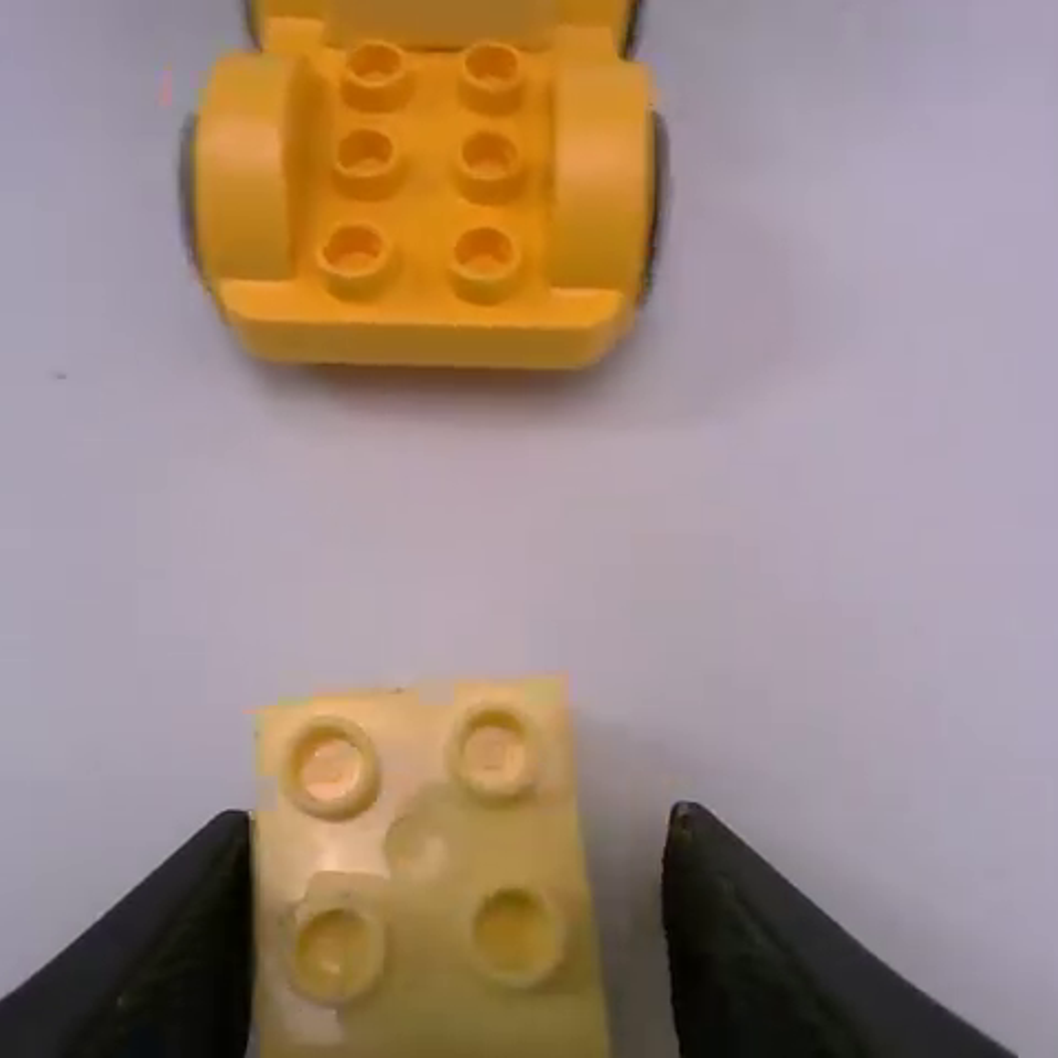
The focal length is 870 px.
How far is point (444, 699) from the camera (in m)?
0.084
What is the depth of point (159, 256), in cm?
13.4
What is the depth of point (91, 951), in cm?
6.4
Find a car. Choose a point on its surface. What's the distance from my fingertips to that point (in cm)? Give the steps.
Where the fingertips would meet: pixel (463, 856), depth: about 9.5 cm
Car: pixel (422, 210), depth: about 11.1 cm
Forward = object depth - fingertip depth = 11.1 - 9.5 = 1.6 cm
Right of the fingertips: about -0.5 cm
Down from the fingertips: about -7.7 cm
Distance = sqrt(forward^2 + right^2 + down^2) = sqrt(1.6^2 + (-0.5)^2 + (-7.7)^2) = 7.9 cm
